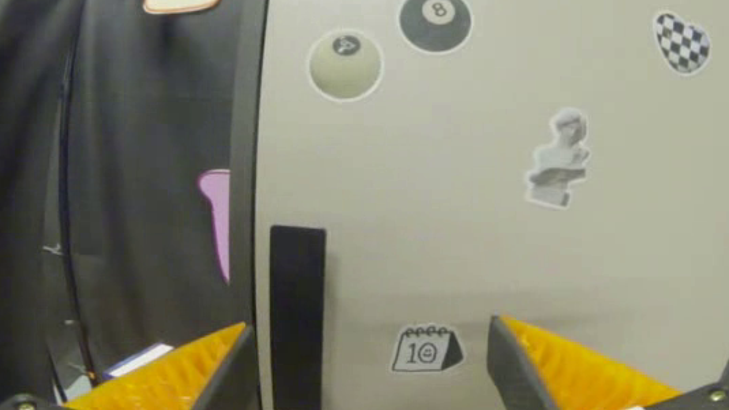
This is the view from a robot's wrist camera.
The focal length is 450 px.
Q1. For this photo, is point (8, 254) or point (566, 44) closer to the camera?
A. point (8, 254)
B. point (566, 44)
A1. B

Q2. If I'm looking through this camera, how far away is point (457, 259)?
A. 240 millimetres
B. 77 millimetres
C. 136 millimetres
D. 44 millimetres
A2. A

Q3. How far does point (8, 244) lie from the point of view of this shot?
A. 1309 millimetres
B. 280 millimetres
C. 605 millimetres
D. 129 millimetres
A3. C

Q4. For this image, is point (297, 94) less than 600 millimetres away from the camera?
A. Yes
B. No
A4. A

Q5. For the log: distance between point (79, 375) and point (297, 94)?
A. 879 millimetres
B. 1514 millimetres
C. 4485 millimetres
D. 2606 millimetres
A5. A

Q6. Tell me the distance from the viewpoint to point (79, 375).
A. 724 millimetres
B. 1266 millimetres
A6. A

